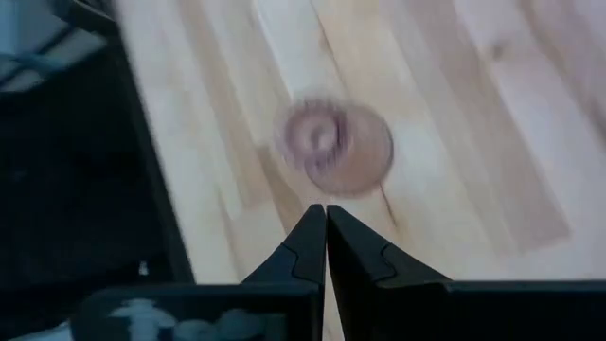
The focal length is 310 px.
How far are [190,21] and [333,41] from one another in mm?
147

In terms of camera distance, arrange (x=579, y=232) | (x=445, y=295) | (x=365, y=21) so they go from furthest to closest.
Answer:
(x=365, y=21) > (x=579, y=232) > (x=445, y=295)

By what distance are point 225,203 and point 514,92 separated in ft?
0.749

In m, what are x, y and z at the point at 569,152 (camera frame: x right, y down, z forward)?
(0.161, -0.011, 0.185)

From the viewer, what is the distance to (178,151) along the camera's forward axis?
0.289m

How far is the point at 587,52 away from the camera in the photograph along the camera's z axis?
18.4 centimetres

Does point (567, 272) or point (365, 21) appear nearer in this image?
point (567, 272)

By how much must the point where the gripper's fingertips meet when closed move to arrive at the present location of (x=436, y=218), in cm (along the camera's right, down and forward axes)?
(7.9, 1.4, 10.0)

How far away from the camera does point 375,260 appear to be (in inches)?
2.70

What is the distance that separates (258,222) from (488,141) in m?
0.177

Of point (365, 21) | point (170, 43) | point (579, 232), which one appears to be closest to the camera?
point (579, 232)

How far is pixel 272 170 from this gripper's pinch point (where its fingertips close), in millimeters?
150

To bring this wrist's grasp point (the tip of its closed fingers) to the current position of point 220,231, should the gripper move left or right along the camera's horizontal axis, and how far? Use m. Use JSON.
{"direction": "left", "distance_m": 0.082}

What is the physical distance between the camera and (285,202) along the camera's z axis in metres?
0.248

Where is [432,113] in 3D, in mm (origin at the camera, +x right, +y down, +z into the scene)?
(89, -40, 213)

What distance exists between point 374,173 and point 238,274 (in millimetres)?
140

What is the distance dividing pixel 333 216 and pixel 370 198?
5.35 inches

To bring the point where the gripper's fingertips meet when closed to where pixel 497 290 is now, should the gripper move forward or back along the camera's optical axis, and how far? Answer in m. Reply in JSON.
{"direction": "back", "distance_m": 0.073}

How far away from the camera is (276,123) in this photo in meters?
0.255

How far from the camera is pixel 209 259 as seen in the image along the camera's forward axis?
270mm

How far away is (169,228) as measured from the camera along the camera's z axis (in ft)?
0.944

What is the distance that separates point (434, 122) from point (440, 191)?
0.048 meters

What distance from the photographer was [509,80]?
0.198 m

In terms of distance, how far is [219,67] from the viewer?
278 millimetres

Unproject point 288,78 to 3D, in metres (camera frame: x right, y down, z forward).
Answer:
(-0.012, -0.076, 0.253)

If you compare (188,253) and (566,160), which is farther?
(188,253)

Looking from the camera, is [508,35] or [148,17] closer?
[508,35]
